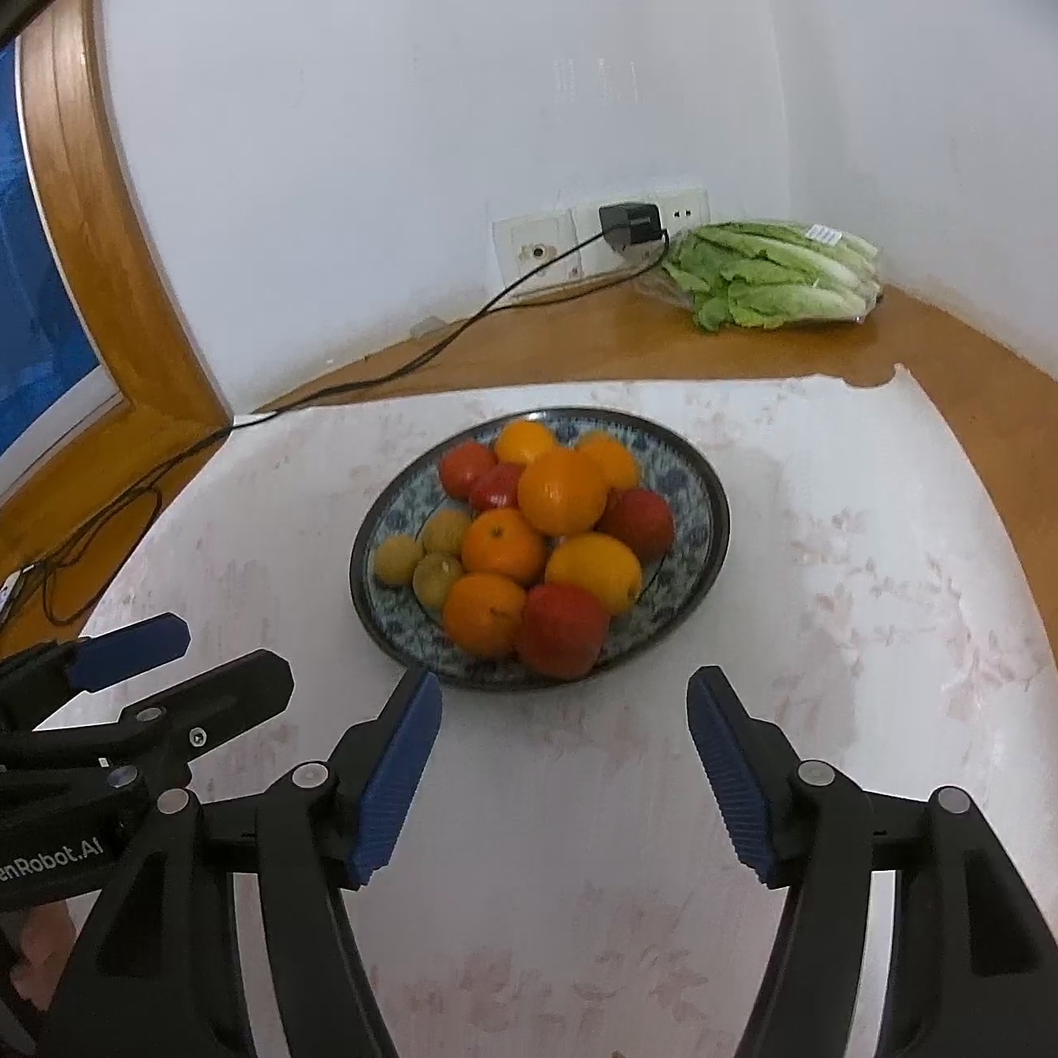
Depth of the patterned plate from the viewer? 24.3 cm
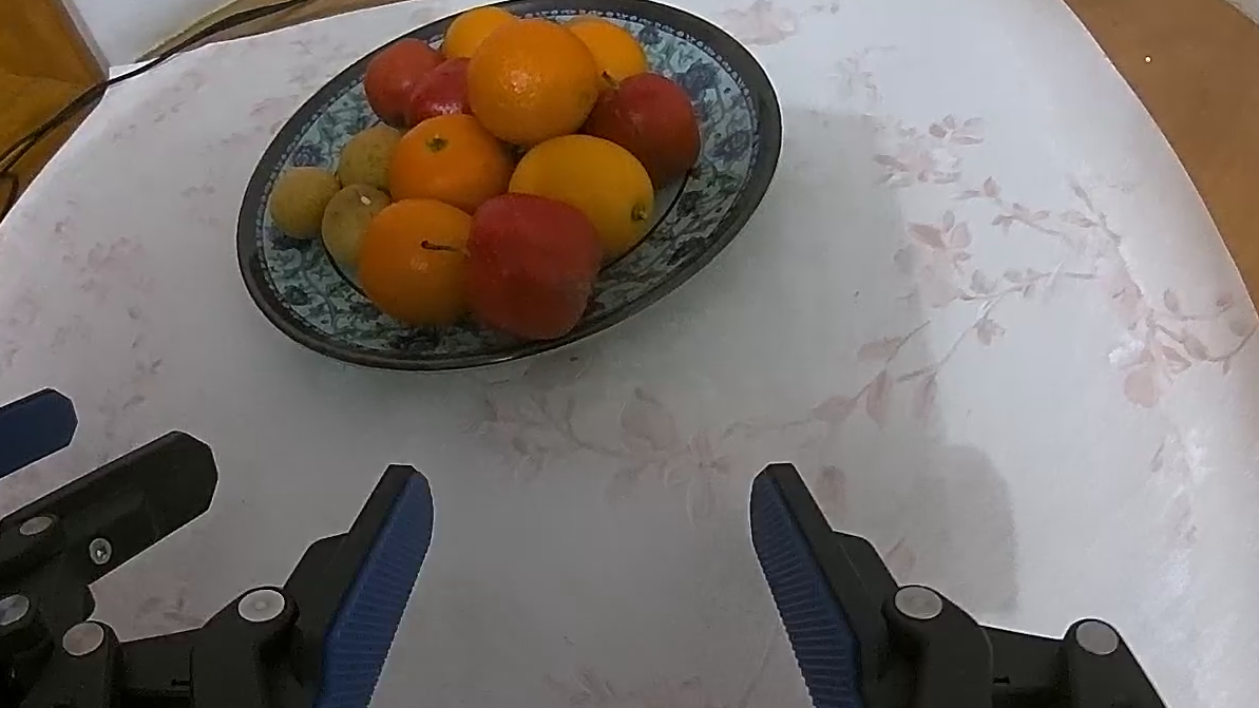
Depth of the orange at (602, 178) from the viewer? 15.3 cm
